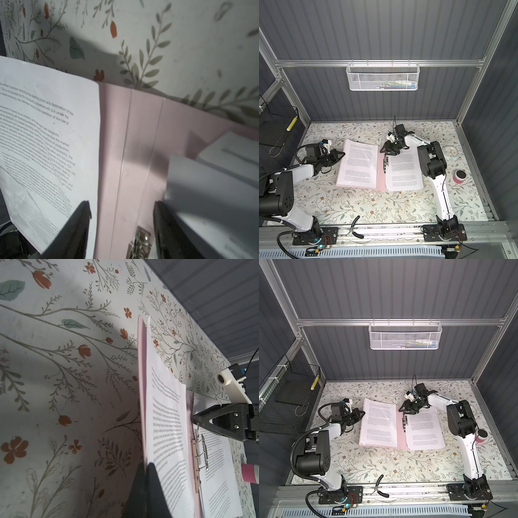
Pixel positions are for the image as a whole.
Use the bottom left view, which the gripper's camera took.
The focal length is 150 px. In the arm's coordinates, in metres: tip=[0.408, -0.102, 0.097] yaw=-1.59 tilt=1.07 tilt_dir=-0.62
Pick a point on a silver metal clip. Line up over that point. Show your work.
Silver metal clip: at (203, 453)
Going straight down, the gripper lands at: (85, 462)
Error right in the picture ≈ 0.271 m
Error up in the picture ≈ -0.002 m
Picture right, in the arm's axes = (cos(yaw), sin(yaw)) = (cos(-1.59), sin(-1.59)) = (-0.019, -1.000)
Picture up, in the arm's axes = (-sin(yaw), cos(yaw)) = (1.000, -0.019)
Move = error right · picture right + error up · picture up = 0.271 · (-0.019, -1.000) + (-0.002) · (1.000, -0.019) = (-0.007, -0.271) m
New position = tip + move = (0.408, -0.102) + (-0.007, -0.271) = (0.401, -0.373) m
Length of the move = √((-0.007)² + (-0.271)²) = 0.271 m
Already lined up (within 0.02 m)? 0.271 ≥ 0.02, so no
